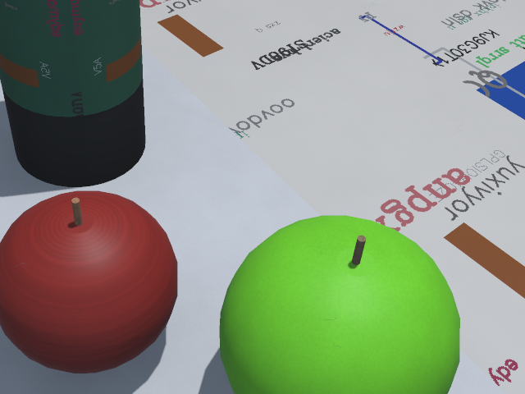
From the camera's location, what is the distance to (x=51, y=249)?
0.235 metres

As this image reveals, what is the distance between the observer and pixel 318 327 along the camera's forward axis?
0.211 metres

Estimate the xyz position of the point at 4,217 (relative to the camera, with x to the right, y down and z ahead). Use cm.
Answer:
(-10.9, 0.9, 32.0)

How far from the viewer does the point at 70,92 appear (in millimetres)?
299

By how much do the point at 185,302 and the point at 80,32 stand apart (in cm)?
11.0

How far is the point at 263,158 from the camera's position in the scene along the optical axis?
0.359m

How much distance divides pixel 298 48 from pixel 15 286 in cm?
24.3

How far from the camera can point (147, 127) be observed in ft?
1.207

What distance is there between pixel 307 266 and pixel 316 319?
0.017 m

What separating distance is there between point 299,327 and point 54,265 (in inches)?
3.11

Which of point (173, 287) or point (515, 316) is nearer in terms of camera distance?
point (173, 287)

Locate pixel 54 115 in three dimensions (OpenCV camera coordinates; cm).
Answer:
(-8.4, -3.3, 30.6)

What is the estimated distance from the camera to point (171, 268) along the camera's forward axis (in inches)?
10.01

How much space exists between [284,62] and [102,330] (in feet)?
0.731

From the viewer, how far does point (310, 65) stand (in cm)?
41.6

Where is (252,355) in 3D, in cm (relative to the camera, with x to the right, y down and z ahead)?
(-0.3, 4.6, 22.0)

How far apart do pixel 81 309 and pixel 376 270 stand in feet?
0.296

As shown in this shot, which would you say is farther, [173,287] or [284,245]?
[173,287]

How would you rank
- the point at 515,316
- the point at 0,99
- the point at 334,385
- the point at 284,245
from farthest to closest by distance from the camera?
the point at 0,99 > the point at 515,316 > the point at 284,245 > the point at 334,385

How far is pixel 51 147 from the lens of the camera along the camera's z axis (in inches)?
12.57

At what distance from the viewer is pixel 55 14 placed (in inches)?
10.78

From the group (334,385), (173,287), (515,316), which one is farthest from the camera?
(515,316)
